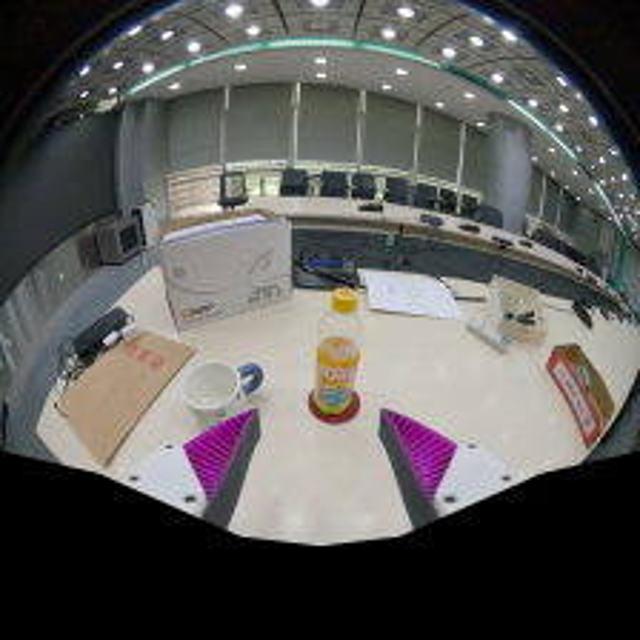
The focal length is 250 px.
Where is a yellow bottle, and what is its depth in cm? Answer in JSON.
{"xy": [341, 332], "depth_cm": 29.2}
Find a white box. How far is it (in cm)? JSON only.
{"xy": [215, 267], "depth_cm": 50.9}
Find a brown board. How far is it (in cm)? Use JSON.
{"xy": [115, 392], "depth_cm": 36.1}
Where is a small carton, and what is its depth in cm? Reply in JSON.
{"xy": [504, 295], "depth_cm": 62.7}
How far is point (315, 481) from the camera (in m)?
0.296
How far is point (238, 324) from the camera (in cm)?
58.4
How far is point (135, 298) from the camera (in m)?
0.668
